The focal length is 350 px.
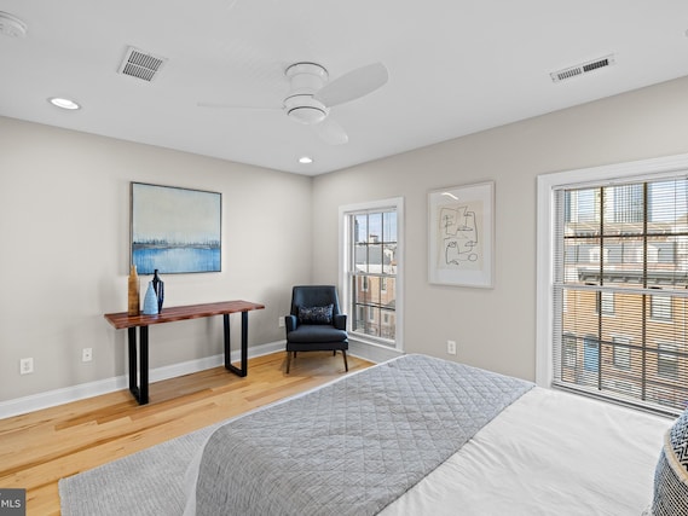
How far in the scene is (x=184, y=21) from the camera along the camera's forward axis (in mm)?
1691

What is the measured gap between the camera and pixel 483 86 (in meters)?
2.42

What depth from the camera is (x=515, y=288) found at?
313 centimetres

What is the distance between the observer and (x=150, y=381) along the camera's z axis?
11.7 feet

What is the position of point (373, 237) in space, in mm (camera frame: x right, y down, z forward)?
(357, -260, 4481)

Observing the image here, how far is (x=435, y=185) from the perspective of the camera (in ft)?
12.1

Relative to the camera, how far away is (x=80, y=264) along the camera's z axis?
10.4 ft

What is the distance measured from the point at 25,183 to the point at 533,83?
400cm

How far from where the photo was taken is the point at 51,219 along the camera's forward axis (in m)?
3.00

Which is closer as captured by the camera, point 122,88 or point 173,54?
point 173,54

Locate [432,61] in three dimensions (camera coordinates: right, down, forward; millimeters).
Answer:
(511, -1152, 2093)

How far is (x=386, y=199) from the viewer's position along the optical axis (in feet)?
13.6

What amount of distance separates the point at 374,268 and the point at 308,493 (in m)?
3.47

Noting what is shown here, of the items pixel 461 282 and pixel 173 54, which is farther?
pixel 461 282

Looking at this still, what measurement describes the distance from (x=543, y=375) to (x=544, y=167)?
5.56ft

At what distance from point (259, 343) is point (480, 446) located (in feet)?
11.7

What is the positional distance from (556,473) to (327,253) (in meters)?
3.86

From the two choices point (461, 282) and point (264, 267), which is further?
point (264, 267)

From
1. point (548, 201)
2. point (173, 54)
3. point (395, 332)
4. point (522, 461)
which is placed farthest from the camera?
point (395, 332)

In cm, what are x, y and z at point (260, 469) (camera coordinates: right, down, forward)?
(-29, 74, 123)

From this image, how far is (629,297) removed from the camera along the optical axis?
2703 mm

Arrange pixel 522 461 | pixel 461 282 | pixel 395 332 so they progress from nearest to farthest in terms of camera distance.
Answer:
pixel 522 461 → pixel 461 282 → pixel 395 332

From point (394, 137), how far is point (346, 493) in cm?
304
